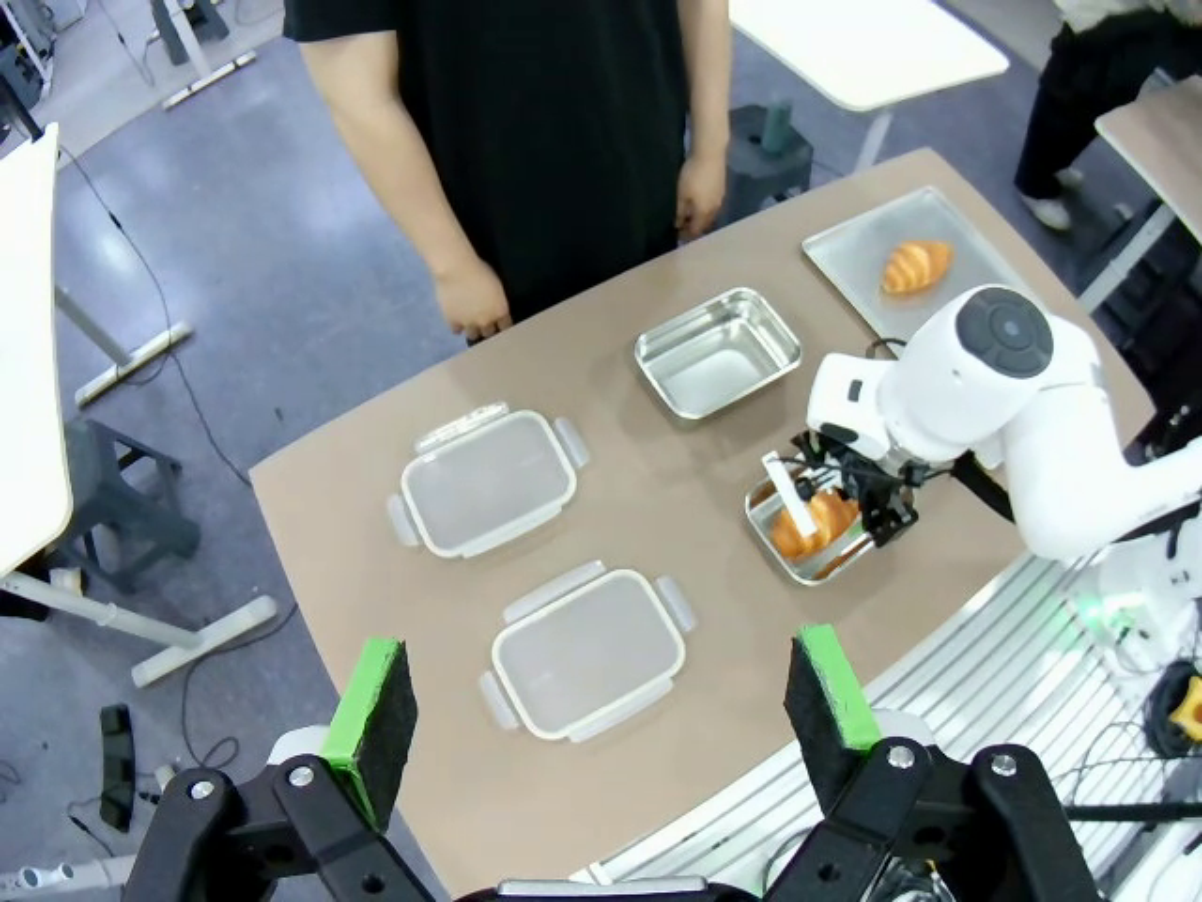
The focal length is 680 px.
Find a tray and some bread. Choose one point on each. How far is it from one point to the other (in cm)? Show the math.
Tray: at (733, 346), depth ≈ 85.3 cm
Bread: at (915, 264), depth ≈ 85.5 cm
Offset in the image plane ≈ 29.8 cm
Depth offset = 85.5 - 85.3 = 0.2 cm
Total distance = sqrt(offset in the image plane^2 + depth offset^2) = sqrt(29.8^2 + 0.2^2) = 29.8 cm
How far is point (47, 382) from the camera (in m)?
0.844
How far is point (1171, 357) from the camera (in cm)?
168.4
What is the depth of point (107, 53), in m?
2.662
